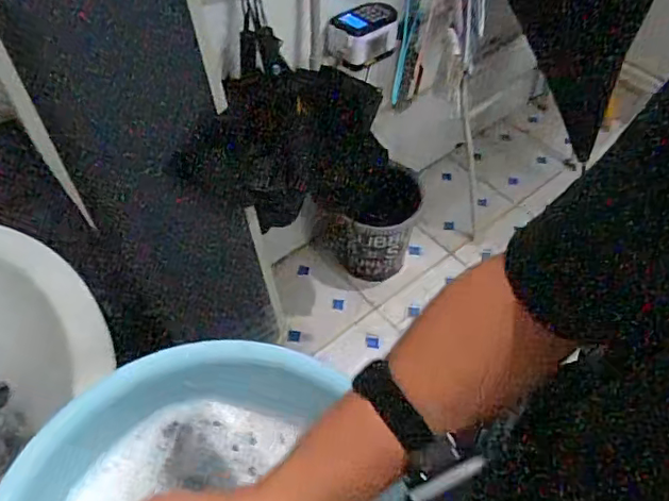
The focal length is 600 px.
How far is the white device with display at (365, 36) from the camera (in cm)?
129.3
